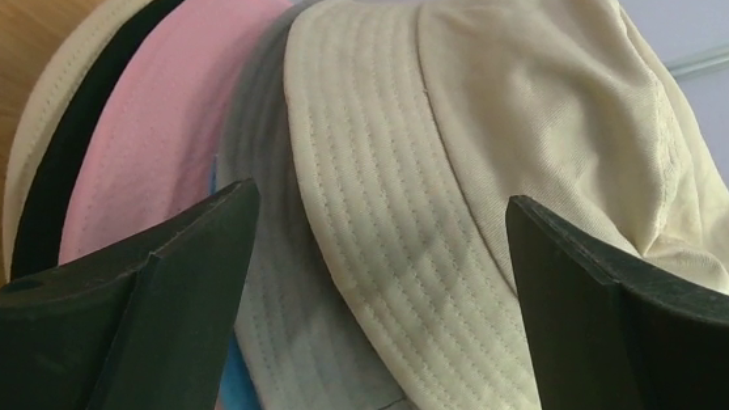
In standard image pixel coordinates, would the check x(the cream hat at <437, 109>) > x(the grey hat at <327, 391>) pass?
Yes.

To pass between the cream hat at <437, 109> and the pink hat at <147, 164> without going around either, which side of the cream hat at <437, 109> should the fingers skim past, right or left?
Left.

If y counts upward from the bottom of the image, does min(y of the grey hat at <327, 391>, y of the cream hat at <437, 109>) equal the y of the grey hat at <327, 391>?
Yes.

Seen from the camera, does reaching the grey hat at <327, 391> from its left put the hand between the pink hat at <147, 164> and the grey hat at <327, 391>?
Yes.

